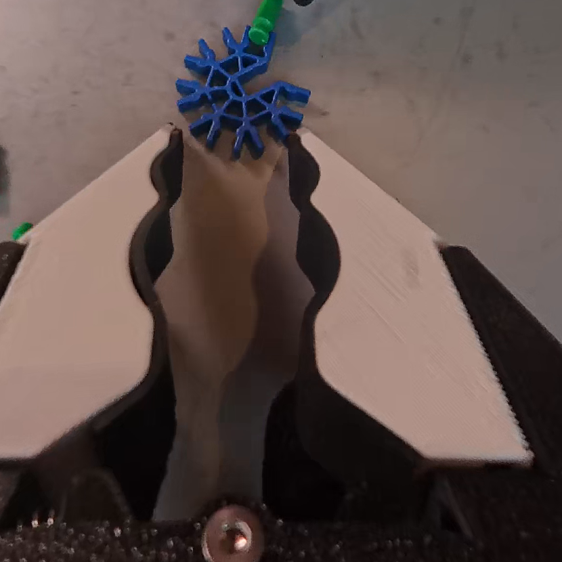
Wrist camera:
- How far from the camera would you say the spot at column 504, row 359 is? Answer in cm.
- 8.0 centimeters.
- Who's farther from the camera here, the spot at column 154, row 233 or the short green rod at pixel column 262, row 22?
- The short green rod at pixel column 262, row 22.
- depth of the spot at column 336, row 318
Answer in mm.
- 84 millimeters.
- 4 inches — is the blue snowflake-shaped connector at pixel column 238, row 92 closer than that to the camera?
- No.
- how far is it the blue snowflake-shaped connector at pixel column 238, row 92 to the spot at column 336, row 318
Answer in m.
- 0.091 meters.
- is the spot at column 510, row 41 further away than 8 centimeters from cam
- Yes.
